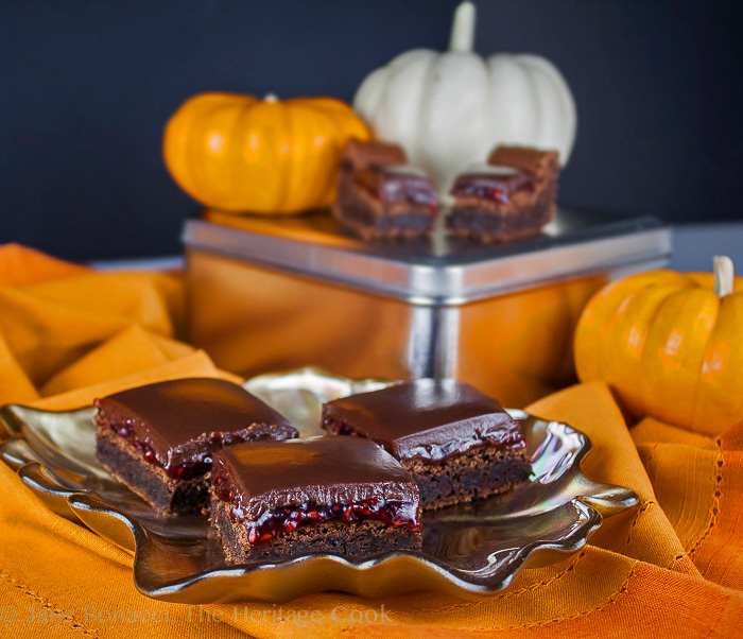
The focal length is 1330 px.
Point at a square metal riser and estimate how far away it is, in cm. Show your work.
Location: (384, 328)
Edge pixels: (190, 312), (569, 347)
Apparent size = √((569 − 190)² + (347 − 312)²) = 381 px
Actual size ≈ 13.6 cm
Distance from the camera = focal length × actual size / apparent size = 1330 × 13.6 / 381 = 47.5 cm
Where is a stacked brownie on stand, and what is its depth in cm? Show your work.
Location: (505, 195)
Edge pixels: (449, 229), (558, 163)
Apparent size = √((558 − 449)² + (229 − 163)²) = 127 px
Actual size ≈ 4.7 cm
Distance from the camera = focal length × actual size / apparent size = 1330 × 4.7 / 127 = 49.2 cm
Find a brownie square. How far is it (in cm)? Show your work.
Location: (313, 500)
Edge pixels: (211, 496), (417, 502)
Apparent size = √((417 − 211)² + (502 − 496)²) = 206 px
Actual size ≈ 5.5 cm
Distance from the camera = focal length × actual size / apparent size = 1330 × 5.5 / 206 = 35.5 cm
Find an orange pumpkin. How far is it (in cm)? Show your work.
Location: (259, 151)
Edge pixels: (163, 153), (369, 136)
Apparent size = √((369 − 163)² + (153 − 136)²) = 207 px
Actual size ≈ 8.2 cm
Distance from the camera = focal length × actual size / apparent size = 1330 × 8.2 / 207 = 52.7 cm
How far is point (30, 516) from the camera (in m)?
0.382
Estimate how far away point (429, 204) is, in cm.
48.7
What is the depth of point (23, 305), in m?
0.491
